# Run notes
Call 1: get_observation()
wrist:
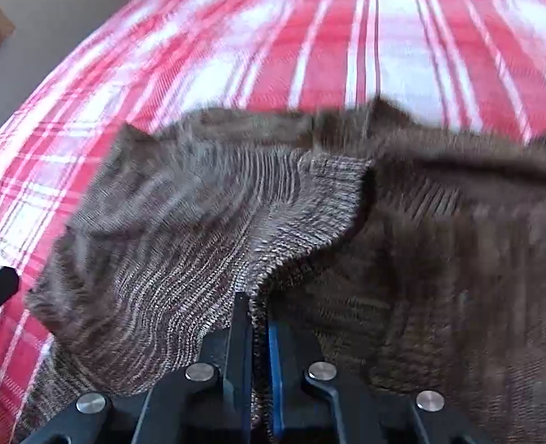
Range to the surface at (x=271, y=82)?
Approx. 254 mm
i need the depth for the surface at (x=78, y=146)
Approx. 312 mm
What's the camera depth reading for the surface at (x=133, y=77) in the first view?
Approx. 365 mm
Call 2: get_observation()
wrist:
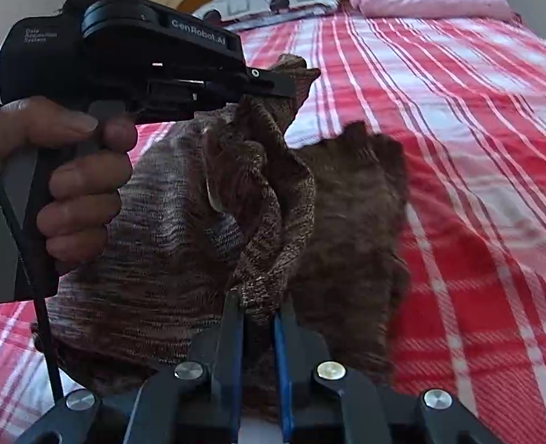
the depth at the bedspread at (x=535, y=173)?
Approx. 251 mm
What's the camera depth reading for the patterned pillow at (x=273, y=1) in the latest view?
Approx. 1181 mm
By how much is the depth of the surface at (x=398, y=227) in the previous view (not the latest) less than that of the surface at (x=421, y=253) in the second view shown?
61 mm
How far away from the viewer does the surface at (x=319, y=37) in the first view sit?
Approx. 282 mm
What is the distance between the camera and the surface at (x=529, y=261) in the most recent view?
Approx. 179 mm
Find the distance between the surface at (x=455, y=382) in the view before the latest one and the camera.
Approx. 108 mm
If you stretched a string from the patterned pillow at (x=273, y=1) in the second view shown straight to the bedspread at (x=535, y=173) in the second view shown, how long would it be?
Approx. 1259 mm
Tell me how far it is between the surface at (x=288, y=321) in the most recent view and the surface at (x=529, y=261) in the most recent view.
Approx. 174 mm
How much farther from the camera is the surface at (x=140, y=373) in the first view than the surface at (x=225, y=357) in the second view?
60 mm
